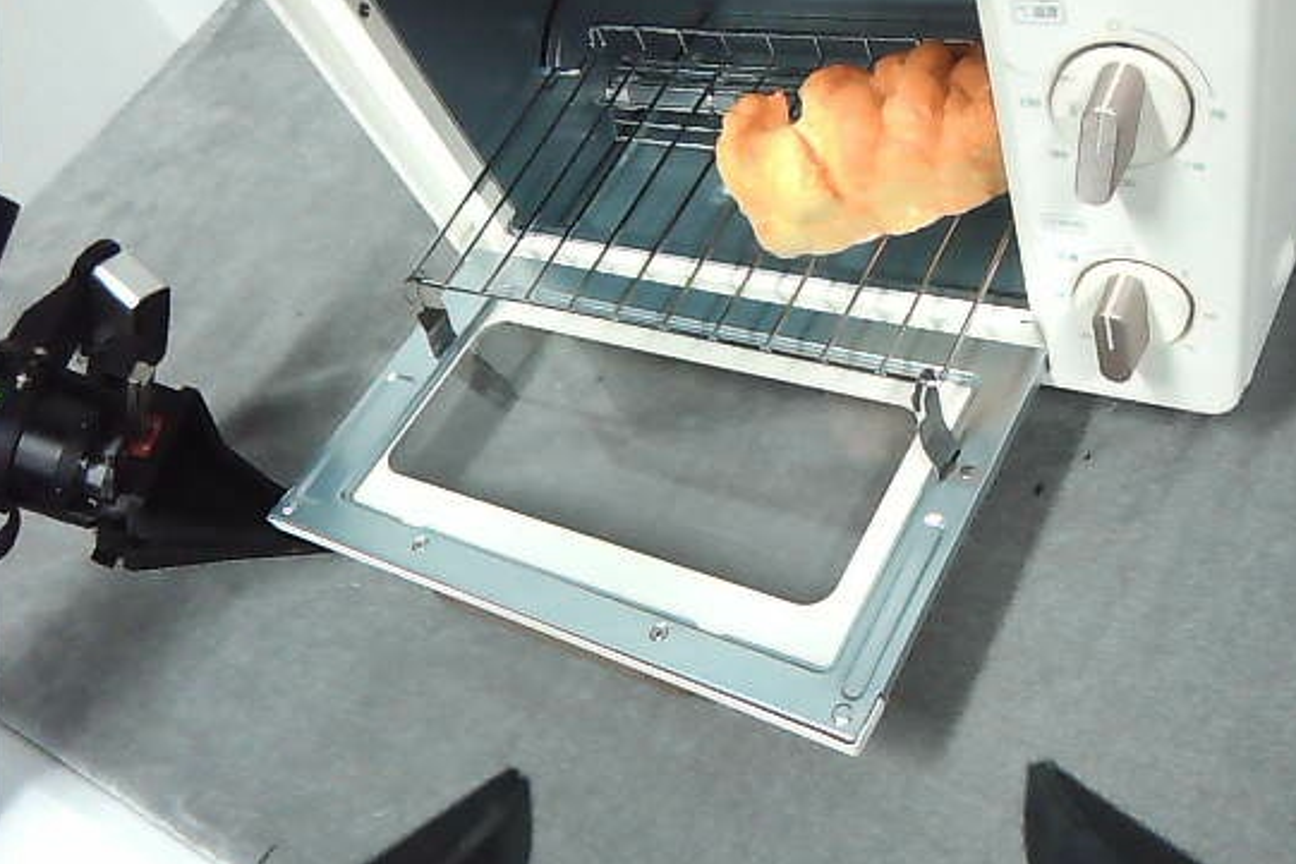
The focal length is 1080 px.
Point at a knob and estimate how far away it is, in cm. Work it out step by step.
Location: (1122, 101)
Endpoints: (1071, 58), (1150, 163)
Span in pixels = sqrt((1150 - 1071)**2 + (163 - 58)**2) = 131 px
Real span ~ 3.5 cm
Distance = focal length * real span / span in pixels = 1080 * 3.5 / 131 = 28.9 cm
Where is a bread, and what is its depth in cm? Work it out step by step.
Location: (892, 149)
Endpoints: (838, 66), (884, 232)
Span in pixels = sqrt((884 - 838)**2 + (232 - 66)**2) = 172 px
Real span ~ 5.5 cm
Distance = focal length * real span / span in pixels = 1080 * 5.5 / 172 = 34.5 cm
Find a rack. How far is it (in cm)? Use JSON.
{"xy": [600, 211], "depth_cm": 51.1}
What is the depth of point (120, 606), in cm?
52.7
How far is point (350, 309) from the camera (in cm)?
59.5
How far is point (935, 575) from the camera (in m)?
0.353
